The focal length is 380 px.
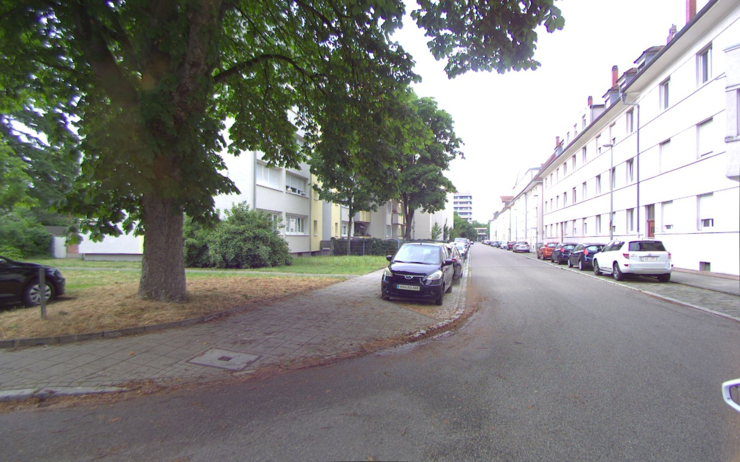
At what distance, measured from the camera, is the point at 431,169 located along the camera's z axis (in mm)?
35420

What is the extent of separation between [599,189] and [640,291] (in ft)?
65.4

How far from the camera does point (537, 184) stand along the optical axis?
190 feet

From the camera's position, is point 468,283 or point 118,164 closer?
point 118,164

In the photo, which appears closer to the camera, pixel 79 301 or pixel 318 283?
pixel 79 301

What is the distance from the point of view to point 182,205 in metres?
6.14

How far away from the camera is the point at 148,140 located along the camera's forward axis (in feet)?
18.8

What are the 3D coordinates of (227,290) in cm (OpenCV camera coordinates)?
(-319, 121, 832)

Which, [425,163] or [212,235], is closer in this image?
[212,235]

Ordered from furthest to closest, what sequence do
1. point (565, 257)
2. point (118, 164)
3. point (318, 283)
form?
1. point (565, 257)
2. point (318, 283)
3. point (118, 164)

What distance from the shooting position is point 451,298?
1020cm

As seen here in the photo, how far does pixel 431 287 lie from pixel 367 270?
23.4 feet

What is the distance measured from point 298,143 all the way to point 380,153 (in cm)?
375

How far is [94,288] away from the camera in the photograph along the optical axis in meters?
9.20

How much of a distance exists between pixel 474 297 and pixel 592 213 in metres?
25.1

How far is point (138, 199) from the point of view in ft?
23.0

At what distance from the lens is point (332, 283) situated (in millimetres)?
11675

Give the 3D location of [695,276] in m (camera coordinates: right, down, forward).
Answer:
(12.47, 1.57, 14.64)

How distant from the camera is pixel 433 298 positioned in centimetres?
972

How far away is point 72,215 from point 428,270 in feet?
23.6

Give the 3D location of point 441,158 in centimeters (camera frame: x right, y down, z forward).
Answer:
(682, -716, 3743)

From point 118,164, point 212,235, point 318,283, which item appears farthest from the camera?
point 212,235

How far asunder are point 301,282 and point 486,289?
574cm
